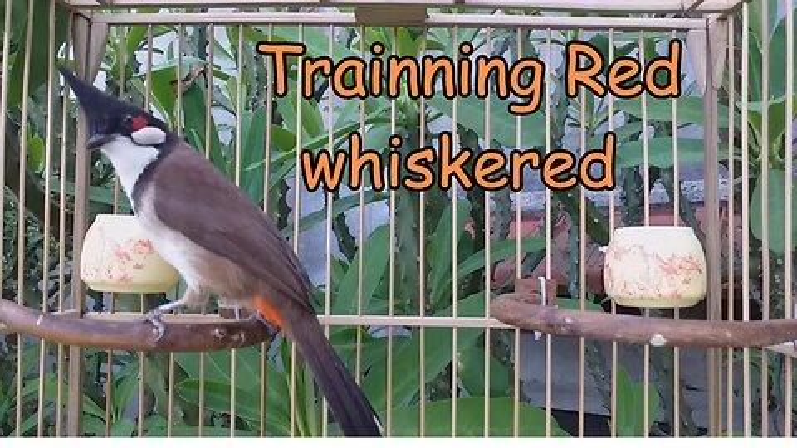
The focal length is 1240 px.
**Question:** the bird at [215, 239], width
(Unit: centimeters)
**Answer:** About 6.8 centimeters.

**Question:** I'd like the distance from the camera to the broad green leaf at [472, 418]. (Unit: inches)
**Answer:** The camera is 26.2 inches from the broad green leaf at [472, 418].

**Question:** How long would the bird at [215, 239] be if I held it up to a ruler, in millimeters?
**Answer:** Roughly 210 millimeters.

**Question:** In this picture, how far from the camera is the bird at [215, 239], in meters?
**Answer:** 0.535 meters or so.

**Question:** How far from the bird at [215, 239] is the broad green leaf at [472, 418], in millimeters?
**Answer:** I'd say 201 millimeters.

